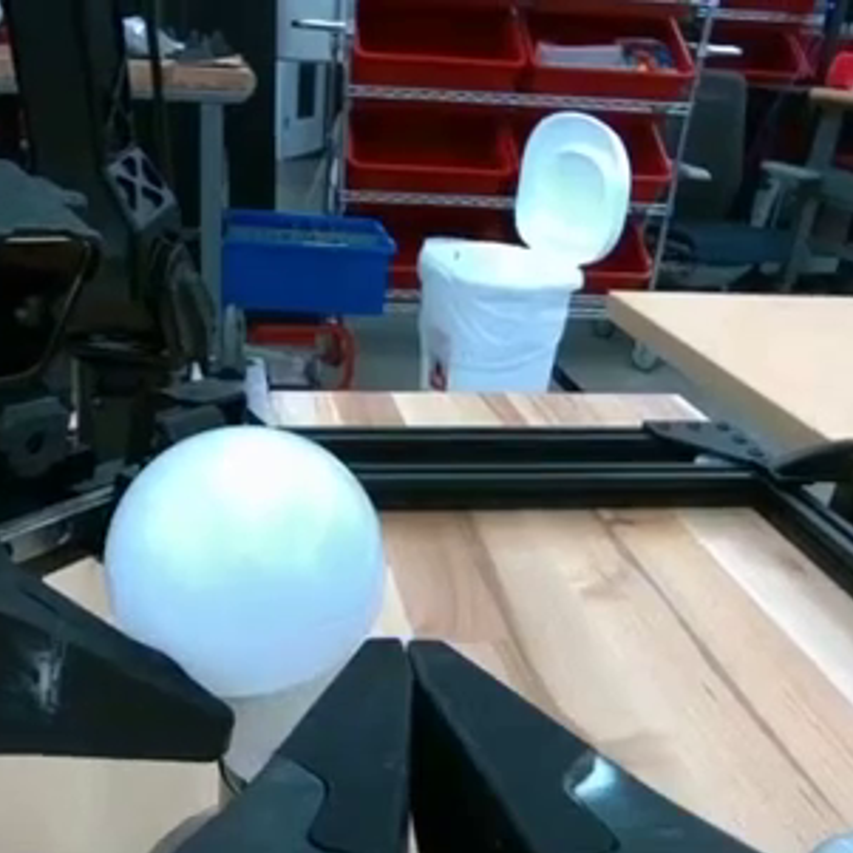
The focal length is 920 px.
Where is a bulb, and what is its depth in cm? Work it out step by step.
Pixel: (242, 537)
Opposite edges: (178, 662), (325, 453)
Size in pixels = √((325 - 178)² + (662 - 453)²) = 256 px
Actual size ≈ 5.5 cm
Depth = focal length × actual size / size in pixels = 920 × 5.5 / 256 = 19.8 cm
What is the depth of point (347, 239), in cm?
238.4
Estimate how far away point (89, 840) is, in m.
0.293
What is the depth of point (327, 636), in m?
0.194
